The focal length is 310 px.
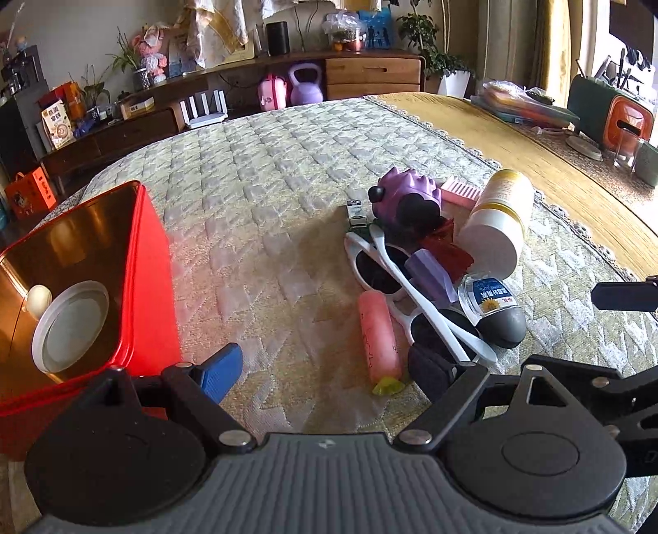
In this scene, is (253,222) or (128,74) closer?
(253,222)

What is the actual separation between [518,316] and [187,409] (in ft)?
0.551

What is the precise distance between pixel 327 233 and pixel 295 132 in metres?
0.238

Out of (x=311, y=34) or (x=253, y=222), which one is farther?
(x=311, y=34)

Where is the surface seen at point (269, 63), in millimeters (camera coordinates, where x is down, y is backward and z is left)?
(-1079, -1286, 288)

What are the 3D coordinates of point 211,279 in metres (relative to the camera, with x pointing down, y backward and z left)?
(0.004, -0.210, 0.081)

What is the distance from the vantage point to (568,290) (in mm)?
177

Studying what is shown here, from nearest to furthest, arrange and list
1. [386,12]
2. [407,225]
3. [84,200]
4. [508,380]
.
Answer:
1. [508,380]
2. [407,225]
3. [84,200]
4. [386,12]

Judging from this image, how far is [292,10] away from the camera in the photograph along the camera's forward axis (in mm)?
1271

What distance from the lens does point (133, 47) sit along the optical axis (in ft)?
3.937

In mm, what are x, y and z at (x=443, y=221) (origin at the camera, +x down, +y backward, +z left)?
(-36, -197, -80)

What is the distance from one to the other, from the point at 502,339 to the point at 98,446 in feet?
0.594

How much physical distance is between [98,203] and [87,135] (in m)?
1.853

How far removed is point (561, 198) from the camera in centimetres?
26.4

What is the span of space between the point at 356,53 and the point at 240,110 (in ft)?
2.418

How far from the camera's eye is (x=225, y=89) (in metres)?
1.546

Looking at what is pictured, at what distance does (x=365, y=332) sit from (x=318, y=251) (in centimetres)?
8.3

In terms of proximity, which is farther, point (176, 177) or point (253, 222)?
point (176, 177)

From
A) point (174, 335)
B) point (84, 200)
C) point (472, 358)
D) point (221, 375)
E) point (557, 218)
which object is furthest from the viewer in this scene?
point (84, 200)

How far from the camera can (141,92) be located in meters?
1.277

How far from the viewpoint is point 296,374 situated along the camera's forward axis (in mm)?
156

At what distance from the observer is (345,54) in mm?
1258

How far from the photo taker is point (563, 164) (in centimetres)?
33.1
